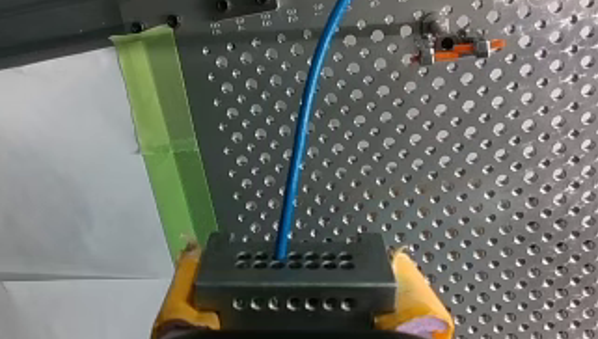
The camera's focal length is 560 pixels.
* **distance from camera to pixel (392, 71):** 42.1 cm
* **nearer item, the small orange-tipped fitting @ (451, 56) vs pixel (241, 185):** the small orange-tipped fitting @ (451, 56)
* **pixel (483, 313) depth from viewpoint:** 46.9 cm
